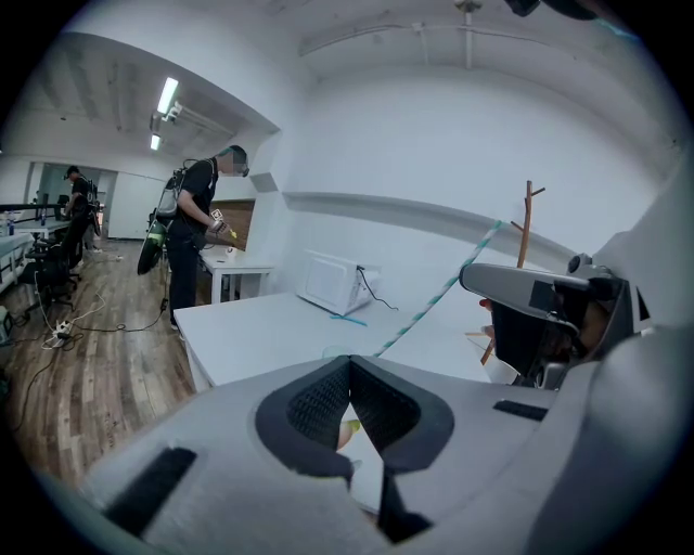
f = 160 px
Operator: Estimate the depth separation of point x=371, y=244 relative to the spot at x=337, y=349. Tell me briefly.
Robot: Looks like 91.6 cm.
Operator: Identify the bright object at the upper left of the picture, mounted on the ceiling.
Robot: A ceiling light
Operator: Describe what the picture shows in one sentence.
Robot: A fisheye view over a gripper shows a white room with tables, a white appliance, and people in dark clothes wearing equipment on their backs.
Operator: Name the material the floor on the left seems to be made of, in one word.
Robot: Wood
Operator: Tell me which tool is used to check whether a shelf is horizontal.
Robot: A spirit level
Operator: Estimate the distance between the camera and point x=257, y=237. Tell me briefly.
Robot: Close to 161.5 cm.
